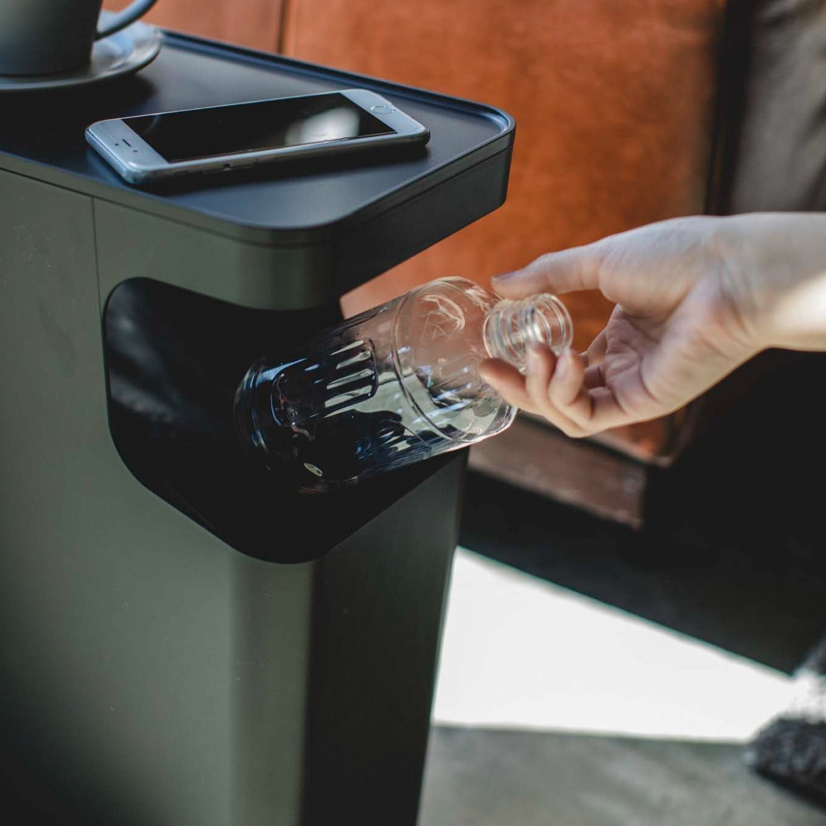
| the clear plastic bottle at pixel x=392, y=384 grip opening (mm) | 67 |
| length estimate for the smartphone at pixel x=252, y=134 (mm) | 126 |
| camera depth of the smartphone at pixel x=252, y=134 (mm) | 612 |
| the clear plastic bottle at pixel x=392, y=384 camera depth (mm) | 675 |
